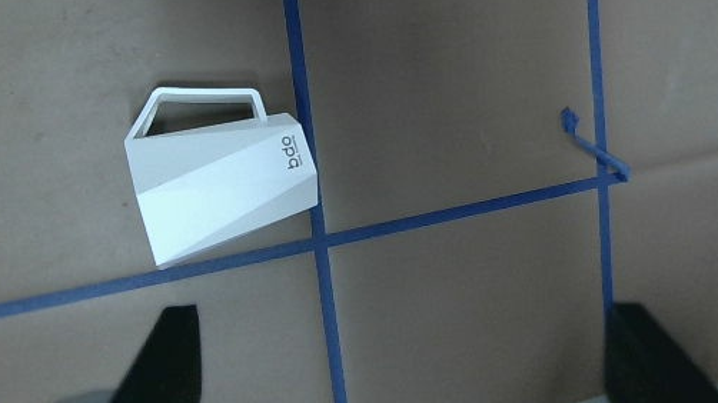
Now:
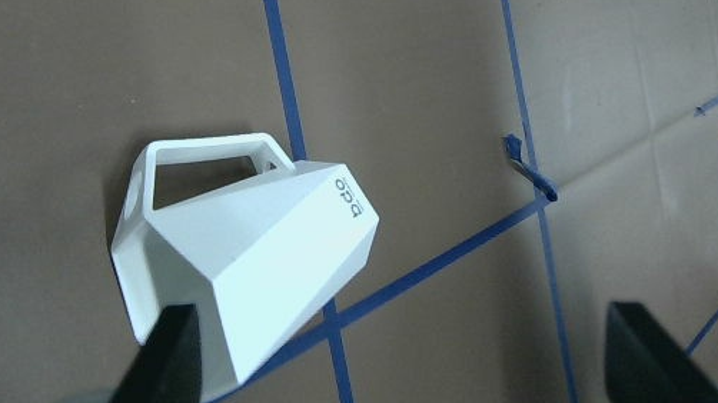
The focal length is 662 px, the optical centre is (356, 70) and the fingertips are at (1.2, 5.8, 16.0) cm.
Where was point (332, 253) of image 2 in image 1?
[256, 193]
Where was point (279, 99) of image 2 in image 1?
[288, 59]
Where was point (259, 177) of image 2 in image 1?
[234, 124]
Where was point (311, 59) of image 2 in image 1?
[324, 28]
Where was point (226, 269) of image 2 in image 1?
[152, 189]
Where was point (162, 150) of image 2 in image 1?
[163, 94]
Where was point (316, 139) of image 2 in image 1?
[323, 95]
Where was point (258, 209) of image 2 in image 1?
[203, 150]
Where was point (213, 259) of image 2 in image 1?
[148, 180]
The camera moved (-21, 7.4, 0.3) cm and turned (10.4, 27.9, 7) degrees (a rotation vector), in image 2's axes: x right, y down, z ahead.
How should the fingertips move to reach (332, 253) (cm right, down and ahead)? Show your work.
Same point in image 1: (256, 193)
Lens distortion: small
Corrected for the turn = (256, 193) rotated by (-10.4, -27.9, -7) degrees = (-122, 409)
Shift in x = -122 − 332 = -454 px
Pixels from centre = -122 − 356 = -478 px
Depth = (focal length × move right − pixels from centre × move ahead) / shift = (662 × (-21) − (-478) × 0.3) / (-454) = (-13902 − (-143.4)) / (-454) = -13758.6 / (-454) = 30.3 cm
Right of the camera = (x − centre x) × depth / focal length = (332 − 356) × 30.3 / 662 = -1.1 cm
Down from the camera = (y − centre y) × depth / focal length = (253 − 70) × 30.3 / 662 = 8.4 cm
From the fingertips = (right, down, depth) − fingertips = (-1.1, 8.4, 30.3) − (1.2, 5.8, 16.0) = (-2.3, 2.6, 14.3) cm
Would closing now pinch that exact spot? no
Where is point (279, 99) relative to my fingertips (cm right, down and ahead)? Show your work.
Same point in image 1: (288, 59)
Lens distortion: small
Corrected for the turn = (288, 59) rotated by (-10.4, -27.9, -7) degrees = (-84, 226)
Shift in x = -84 − 279 = -363 px
Pixels from centre = -84 − 356 = -440 px
Depth = (focal length × move right − pixels from centre × move ahead) / shift = (662 × (-21) − (-440) × 0.3) / (-363) = (-13902 − (-132)) / (-363) = -13770 / (-363) = 37.9 cm
Right of the camera = (x − centre x) × depth / focal length = (279 − 356) × 37.9 / 662 = -4.4 cm
Down from the camera = (y − centre y) × depth / focal length = (99 − 70) × 37.9 / 662 = 1.7 cm
From the fingertips = (right, down, depth) − fingertips = (-4.4, 1.7, 37.9) − (1.2, 5.8, 16.0) = (-5.6, -4.1, 21.9) cm
Would closing now pinch that exact spot? no
